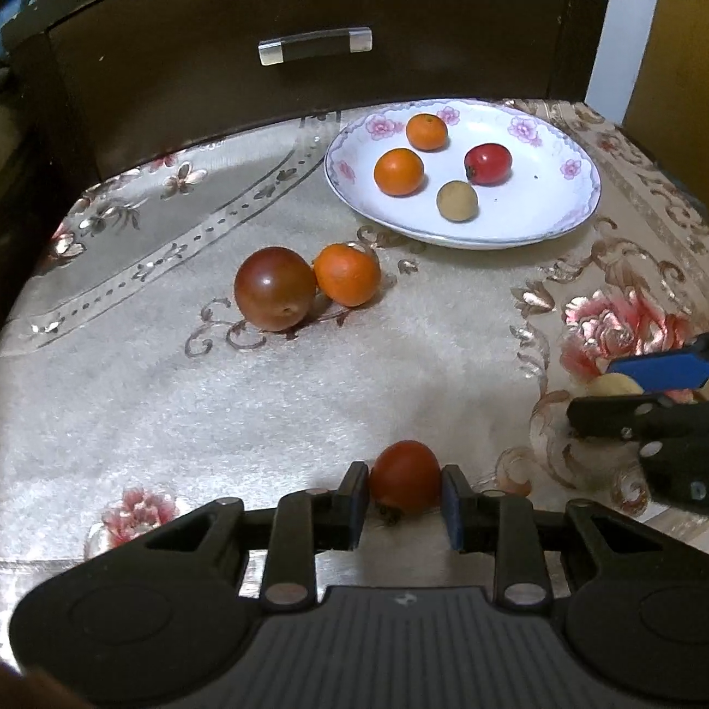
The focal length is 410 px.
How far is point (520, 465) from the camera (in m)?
0.17
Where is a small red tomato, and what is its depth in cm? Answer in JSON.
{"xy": [406, 474], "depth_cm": 14.2}
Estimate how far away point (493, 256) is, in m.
0.23
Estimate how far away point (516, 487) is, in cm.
16.6
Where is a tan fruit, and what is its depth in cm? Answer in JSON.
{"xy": [457, 201], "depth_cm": 22.2}
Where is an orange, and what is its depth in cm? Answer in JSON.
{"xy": [346, 274], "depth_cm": 19.1}
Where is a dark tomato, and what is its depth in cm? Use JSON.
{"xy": [274, 288], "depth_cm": 18.0}
